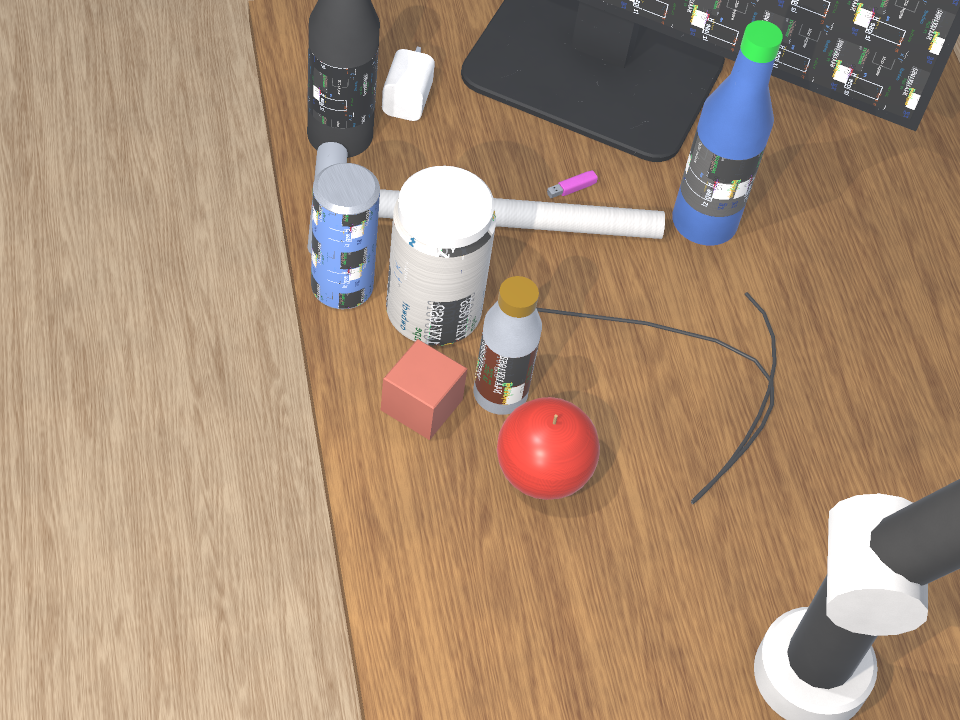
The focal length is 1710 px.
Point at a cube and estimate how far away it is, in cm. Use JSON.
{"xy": [423, 389], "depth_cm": 134.9}
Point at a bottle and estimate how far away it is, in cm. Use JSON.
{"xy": [729, 143], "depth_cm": 141.3}
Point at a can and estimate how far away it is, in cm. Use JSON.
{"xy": [344, 235], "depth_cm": 135.9}
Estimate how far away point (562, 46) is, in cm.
163.2
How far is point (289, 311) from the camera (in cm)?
225.9
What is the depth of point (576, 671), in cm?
127.7
